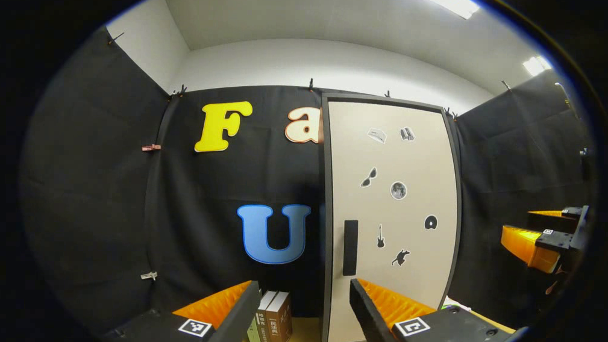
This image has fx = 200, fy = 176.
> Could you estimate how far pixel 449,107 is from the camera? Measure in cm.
107
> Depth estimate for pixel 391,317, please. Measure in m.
0.07
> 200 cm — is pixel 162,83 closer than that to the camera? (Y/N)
Y.
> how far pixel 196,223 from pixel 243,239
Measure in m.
0.24
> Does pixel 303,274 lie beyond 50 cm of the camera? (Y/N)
Y.
